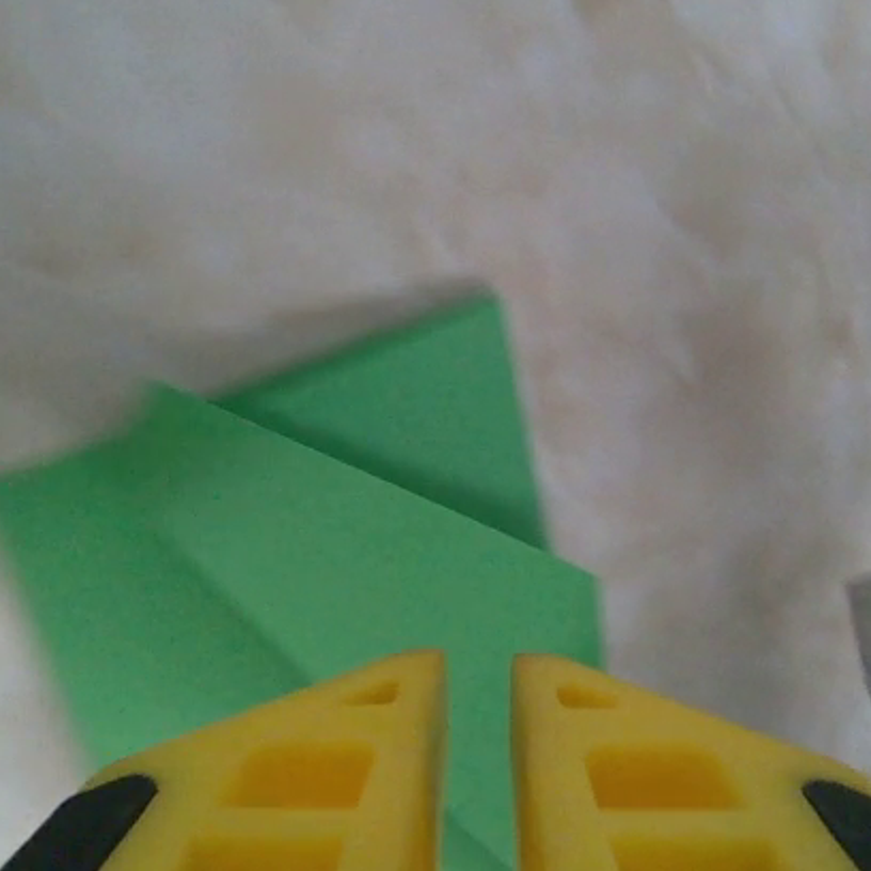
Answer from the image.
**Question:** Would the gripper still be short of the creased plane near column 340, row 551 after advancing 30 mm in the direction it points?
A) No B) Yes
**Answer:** B) Yes

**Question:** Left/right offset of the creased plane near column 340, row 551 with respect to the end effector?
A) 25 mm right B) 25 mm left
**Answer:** B) 25 mm left

